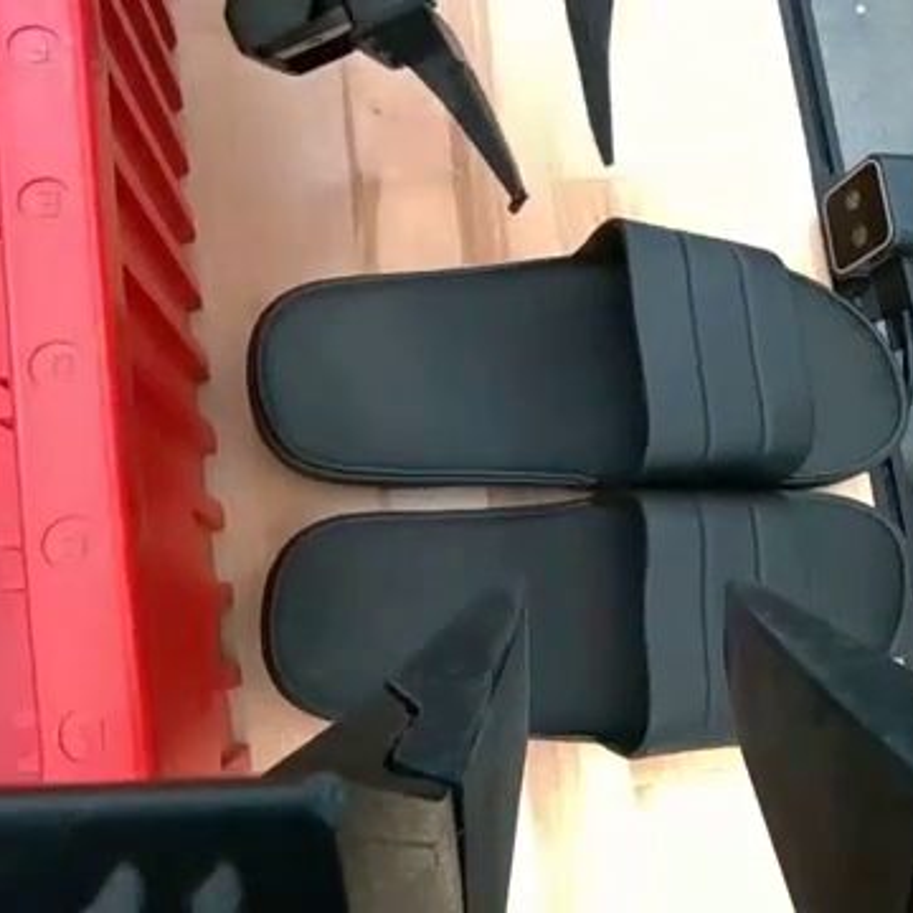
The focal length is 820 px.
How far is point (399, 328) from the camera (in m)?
0.34
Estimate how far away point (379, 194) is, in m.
0.38
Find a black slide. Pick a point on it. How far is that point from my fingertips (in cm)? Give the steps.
Where the fingertips would meet: at (628, 609), depth ≈ 11.0 cm
Black slide: at (429, 346), depth ≈ 34.1 cm
Forward = object depth - fingertip depth = 34.1 - 11.0 = 23.1 cm
Right of the fingertips ≈ -6.1 cm
Down from the fingertips ≈ -6.9 cm
Total distance = sqrt(forward^2 + right^2 + down^2) = sqrt(23.1^2 + (-6.1)^2 + (-6.9)^2) = 24.9 cm
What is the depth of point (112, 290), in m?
0.15
